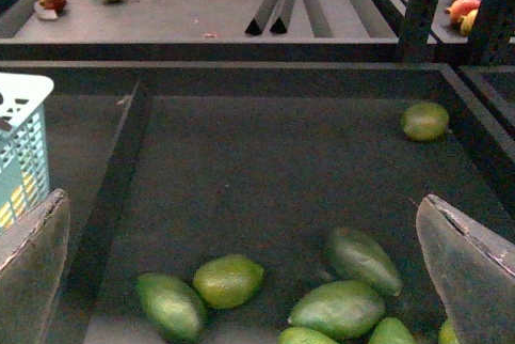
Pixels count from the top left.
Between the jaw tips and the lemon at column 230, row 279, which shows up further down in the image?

The lemon at column 230, row 279.

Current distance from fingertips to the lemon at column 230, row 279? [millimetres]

Approx. 427 millimetres.

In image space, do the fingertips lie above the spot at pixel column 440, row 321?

Yes.

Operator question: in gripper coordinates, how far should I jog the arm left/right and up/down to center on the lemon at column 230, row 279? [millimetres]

Right 17 millimetres, down 343 millimetres.

